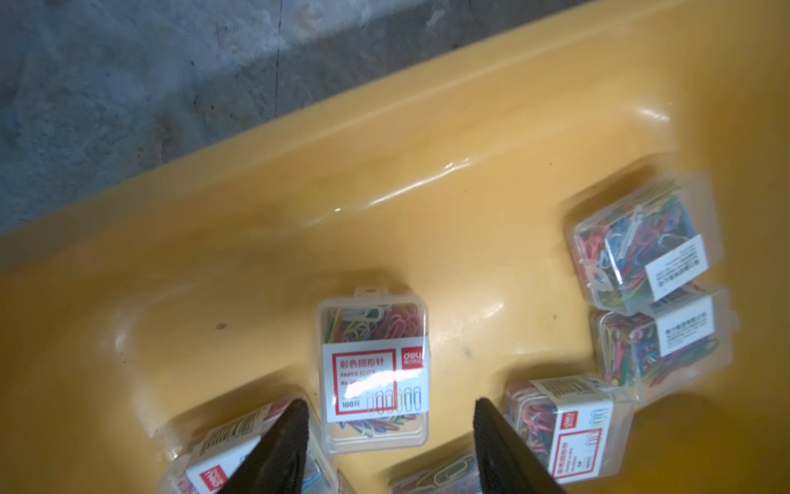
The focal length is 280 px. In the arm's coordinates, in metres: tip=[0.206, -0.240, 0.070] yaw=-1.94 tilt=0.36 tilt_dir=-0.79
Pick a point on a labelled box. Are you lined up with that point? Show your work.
Labelled box: at (374, 338)
Where the gripper would land: (381, 366)
Error right in the picture ≈ -0.003 m
Error up in the picture ≈ 0.012 m
Picture right, in the arm's axes = (cos(yaw), sin(yaw)) = (cos(-1.94), sin(-1.94)) = (-0.361, -0.933)
Picture up, in the arm's axes = (-sin(yaw), cos(yaw)) = (0.933, -0.361)
Move = error right × picture right + error up × picture up = -0.003 × (-0.361, -0.933) + 0.012 × (0.933, -0.361) = (0.012, -0.002) m
Goal = tip + move = (0.206, -0.240) + (0.012, -0.002) = (0.218, -0.242) m
Distance to move = √(0.012² + (-0.002)²) = 0.012 m
Lined up (within 0.02 m)? 0.012 < 0.02, so yes
